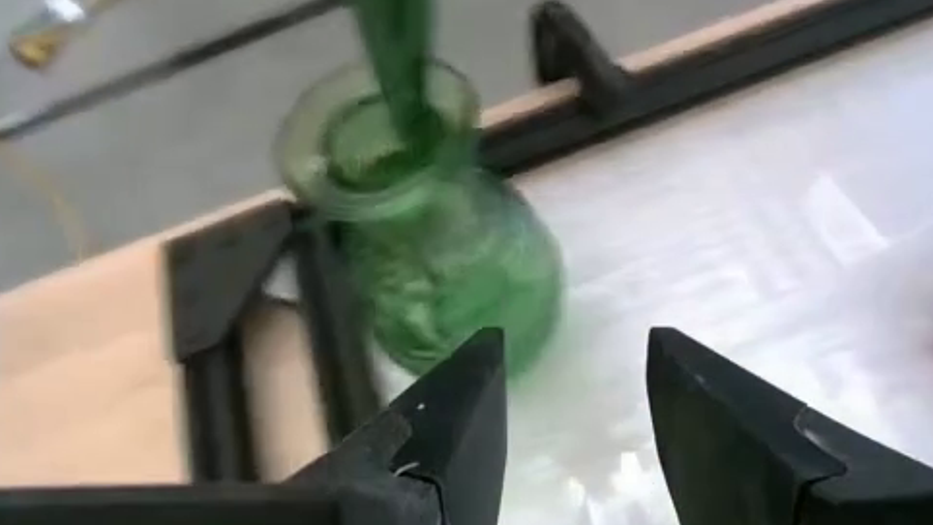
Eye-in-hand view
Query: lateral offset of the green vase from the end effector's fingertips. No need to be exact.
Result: 37 millimetres to the left
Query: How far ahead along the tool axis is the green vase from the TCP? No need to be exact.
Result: approximately 66 millimetres
